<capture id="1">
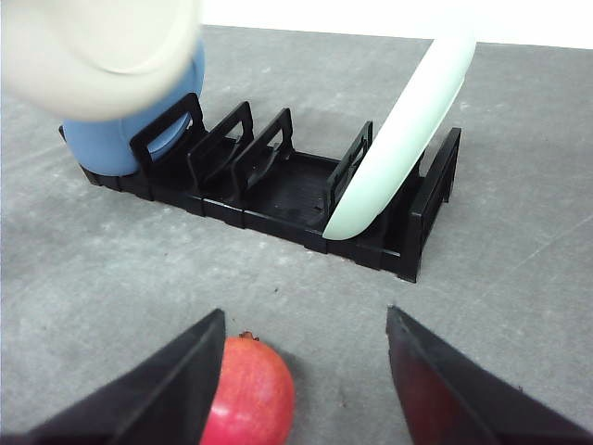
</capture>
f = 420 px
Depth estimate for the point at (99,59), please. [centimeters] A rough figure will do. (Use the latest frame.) approximately 27 cm
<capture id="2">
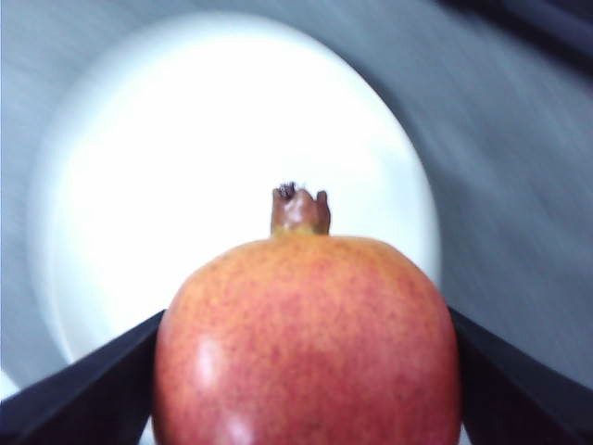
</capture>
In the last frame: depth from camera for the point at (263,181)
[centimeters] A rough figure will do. approximately 22 cm
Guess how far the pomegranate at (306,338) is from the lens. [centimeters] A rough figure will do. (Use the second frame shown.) approximately 8 cm
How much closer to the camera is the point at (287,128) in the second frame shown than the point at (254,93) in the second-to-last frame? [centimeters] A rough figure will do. 40 cm
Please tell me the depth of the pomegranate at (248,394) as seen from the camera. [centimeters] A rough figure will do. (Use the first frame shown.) approximately 23 cm
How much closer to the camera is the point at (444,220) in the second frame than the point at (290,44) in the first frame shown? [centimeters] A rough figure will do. 53 cm
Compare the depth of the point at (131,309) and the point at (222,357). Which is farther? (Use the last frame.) the point at (131,309)
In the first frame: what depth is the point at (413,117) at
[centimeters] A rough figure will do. approximately 24 cm
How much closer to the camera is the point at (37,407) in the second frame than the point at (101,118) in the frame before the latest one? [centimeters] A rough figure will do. 22 cm
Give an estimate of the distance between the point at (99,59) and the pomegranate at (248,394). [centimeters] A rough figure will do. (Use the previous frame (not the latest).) approximately 23 cm
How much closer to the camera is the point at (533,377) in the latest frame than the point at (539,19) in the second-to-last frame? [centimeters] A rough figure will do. 51 cm
